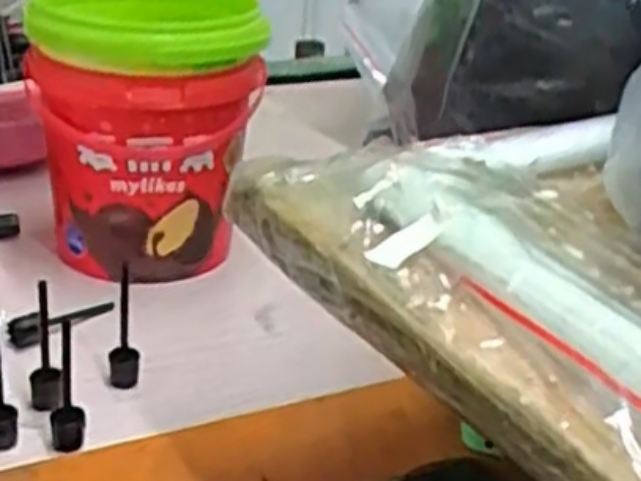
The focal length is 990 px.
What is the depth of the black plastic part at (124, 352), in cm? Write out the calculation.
Endpoints: (124, 263), (123, 389)
Real size ≈ 6.0 cm
Size in pixels = √((124 - 123)² + (389 - 263)²) = 126 px
Distance from the camera = focal length × real size / size in pixels = 990 × 6.0 / 126 = 47.1 cm
